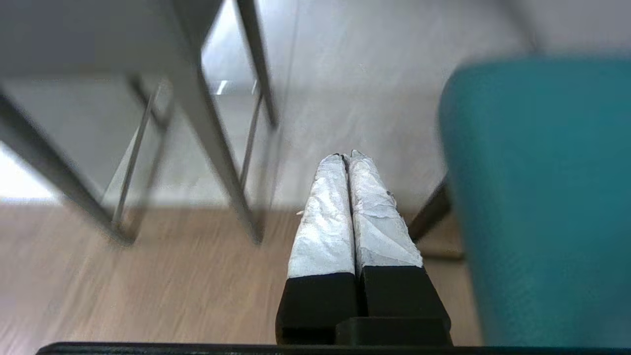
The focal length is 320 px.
The spot at (557, 189) — depth (m)? No need to be exact. Tell me briefly.
=> Roughly 0.21 meters.
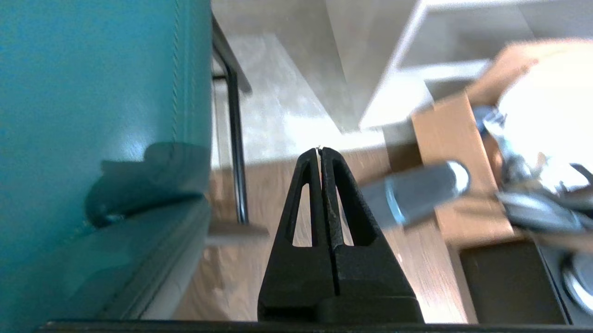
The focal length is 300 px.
The spot at (573, 274) — depth (m)? No need to be exact. Tell me briefly.
=> Roughly 0.46 meters.
